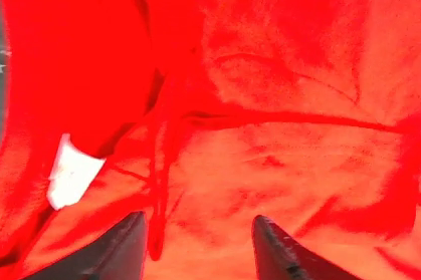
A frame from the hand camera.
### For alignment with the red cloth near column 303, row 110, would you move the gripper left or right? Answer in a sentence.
To center on the red cloth near column 303, row 110, the arm must translate right.

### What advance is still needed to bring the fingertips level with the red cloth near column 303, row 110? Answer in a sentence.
The along-axis distance from the fingertips to the red cloth near column 303, row 110 works out to 78 mm.

